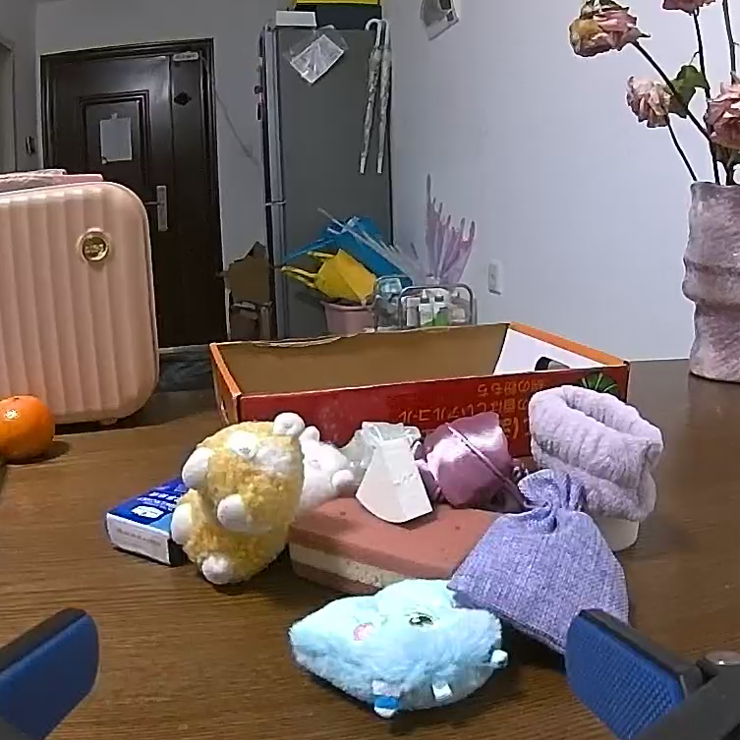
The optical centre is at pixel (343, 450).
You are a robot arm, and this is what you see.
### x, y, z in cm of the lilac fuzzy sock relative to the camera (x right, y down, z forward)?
(14.8, 1.2, 39.1)

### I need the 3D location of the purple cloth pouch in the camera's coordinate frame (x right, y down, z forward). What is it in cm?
(9.5, 5.8, 32.1)

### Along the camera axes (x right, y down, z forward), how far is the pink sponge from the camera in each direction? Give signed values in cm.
(2.8, 5.5, 38.1)

